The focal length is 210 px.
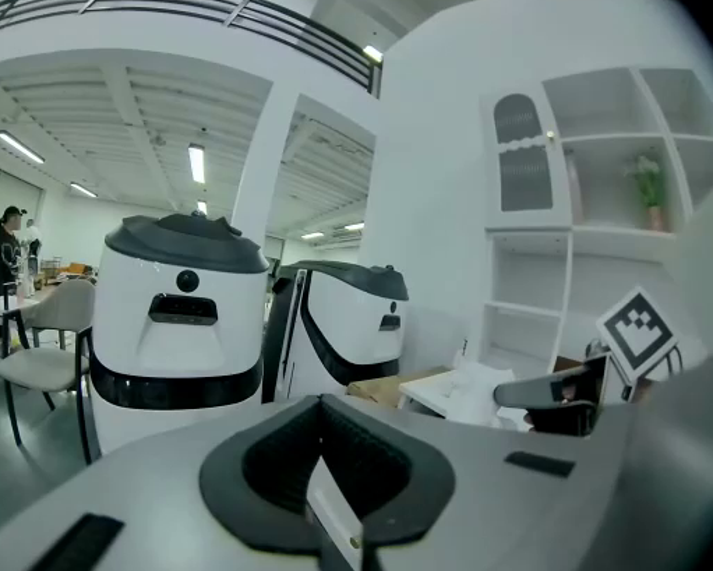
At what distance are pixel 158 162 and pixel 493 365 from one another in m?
4.292

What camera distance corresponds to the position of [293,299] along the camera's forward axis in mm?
936

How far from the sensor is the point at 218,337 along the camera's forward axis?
1.520 feet

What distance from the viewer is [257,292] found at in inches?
21.95

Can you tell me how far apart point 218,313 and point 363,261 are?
1.255m

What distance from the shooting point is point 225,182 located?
9.867ft

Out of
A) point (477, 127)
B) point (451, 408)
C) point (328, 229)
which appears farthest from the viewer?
point (328, 229)

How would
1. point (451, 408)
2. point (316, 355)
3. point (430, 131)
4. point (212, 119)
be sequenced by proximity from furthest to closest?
point (212, 119) → point (430, 131) → point (316, 355) → point (451, 408)

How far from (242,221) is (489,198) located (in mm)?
1227

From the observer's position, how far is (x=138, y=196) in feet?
9.311

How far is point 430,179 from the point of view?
1.225m

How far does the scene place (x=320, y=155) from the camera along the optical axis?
7.969 feet

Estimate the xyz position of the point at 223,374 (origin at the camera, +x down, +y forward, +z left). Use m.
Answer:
(0.241, 0.463, 0.350)

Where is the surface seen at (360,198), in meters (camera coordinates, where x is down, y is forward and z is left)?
(-1.516, 3.586, -0.099)

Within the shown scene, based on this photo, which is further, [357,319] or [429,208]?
[429,208]

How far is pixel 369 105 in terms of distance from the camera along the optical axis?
163.2cm

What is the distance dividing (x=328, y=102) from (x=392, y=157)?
67.3cm

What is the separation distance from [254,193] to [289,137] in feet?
4.586

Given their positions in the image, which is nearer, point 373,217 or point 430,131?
point 430,131

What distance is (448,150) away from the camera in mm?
1130

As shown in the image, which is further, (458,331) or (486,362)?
(458,331)

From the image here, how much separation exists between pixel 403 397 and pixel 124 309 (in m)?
0.707

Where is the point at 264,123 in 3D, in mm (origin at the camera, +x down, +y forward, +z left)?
(-1082, 1110, 558)
